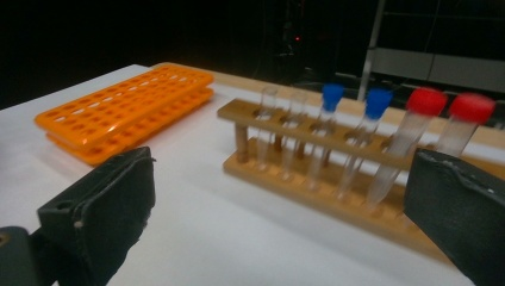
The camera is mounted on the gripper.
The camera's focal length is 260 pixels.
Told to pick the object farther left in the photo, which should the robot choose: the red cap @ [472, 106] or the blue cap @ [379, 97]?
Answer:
the blue cap
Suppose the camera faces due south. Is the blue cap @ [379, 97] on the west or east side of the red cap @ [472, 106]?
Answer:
east
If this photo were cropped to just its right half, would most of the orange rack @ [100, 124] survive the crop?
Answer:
no
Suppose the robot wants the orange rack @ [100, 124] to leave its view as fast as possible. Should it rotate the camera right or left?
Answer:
right
